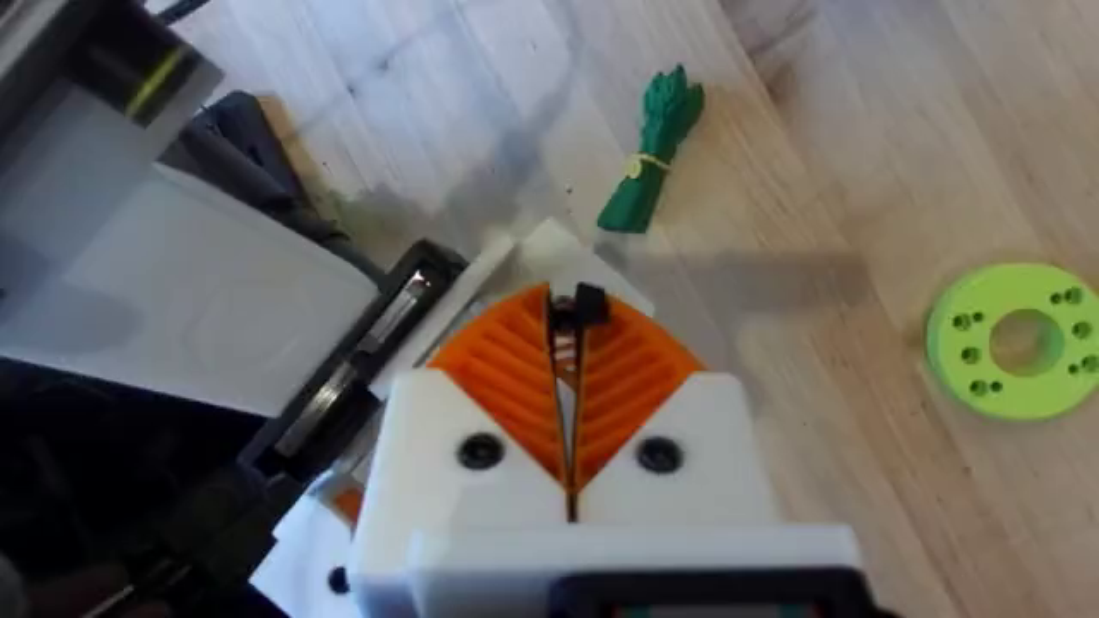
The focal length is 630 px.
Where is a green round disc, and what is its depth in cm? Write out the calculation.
Pixel: (1032, 392)
Opposite edges: (1012, 265), (1012, 419)
Size in pixels = 419 - 265 = 154 px
Actual size ≈ 8.6 cm
Distance = focal length · actual size / size in pixels = 630 · 8.6 / 154 = 35.2 cm
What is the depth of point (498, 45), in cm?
39.7
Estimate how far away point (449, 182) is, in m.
0.406
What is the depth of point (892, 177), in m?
0.369
